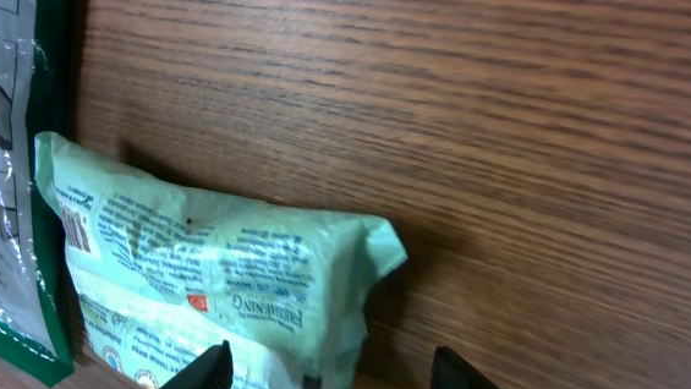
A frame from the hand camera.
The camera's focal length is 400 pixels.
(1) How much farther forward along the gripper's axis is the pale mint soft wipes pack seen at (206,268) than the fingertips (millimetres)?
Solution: 18 mm
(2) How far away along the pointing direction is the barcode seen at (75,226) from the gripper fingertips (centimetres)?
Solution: 4.5 cm
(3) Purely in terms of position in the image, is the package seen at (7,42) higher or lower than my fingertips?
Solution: Higher
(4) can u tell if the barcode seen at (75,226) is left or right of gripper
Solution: Left
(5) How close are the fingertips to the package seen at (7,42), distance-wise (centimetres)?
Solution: 14.7 cm
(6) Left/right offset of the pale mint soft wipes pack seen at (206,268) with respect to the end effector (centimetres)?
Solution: Left 3.3 cm
